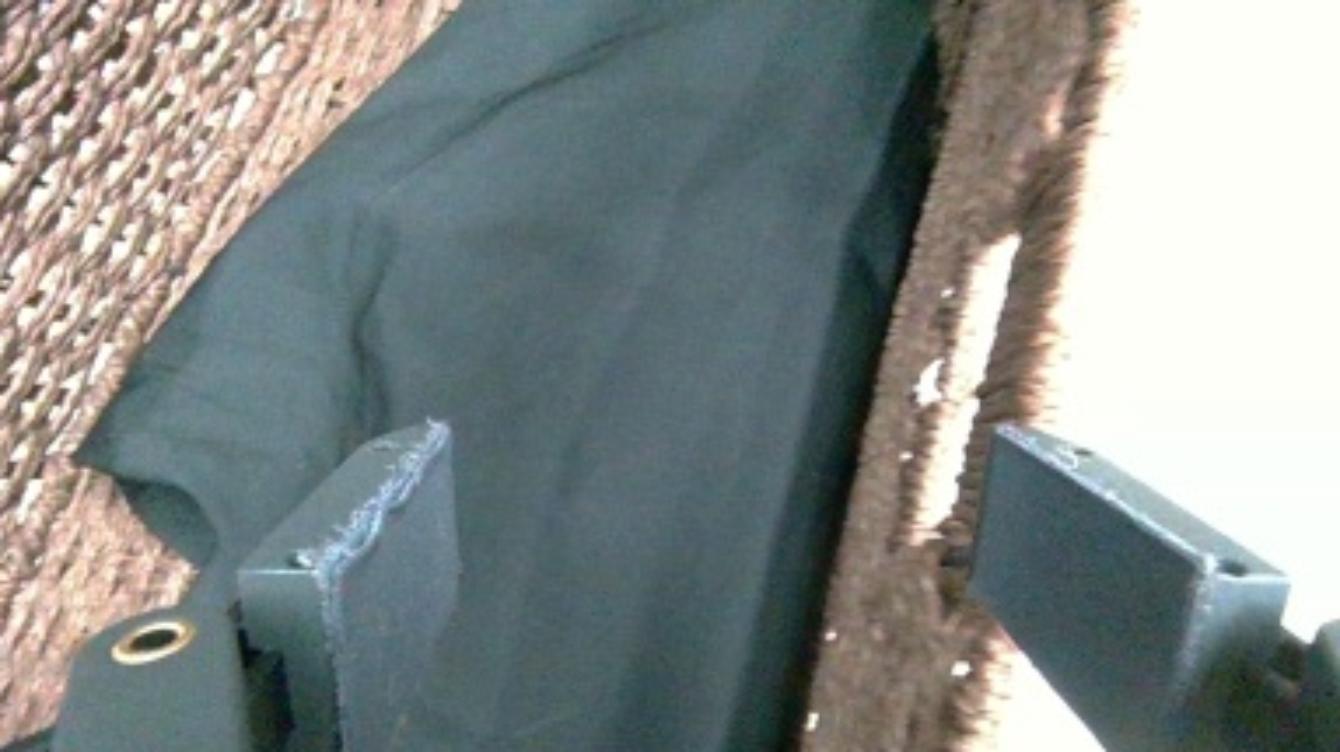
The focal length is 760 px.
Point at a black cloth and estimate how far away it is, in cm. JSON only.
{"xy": [572, 264], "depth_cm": 20.9}
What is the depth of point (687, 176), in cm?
21.8
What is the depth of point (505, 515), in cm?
20.0
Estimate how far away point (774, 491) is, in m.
0.21
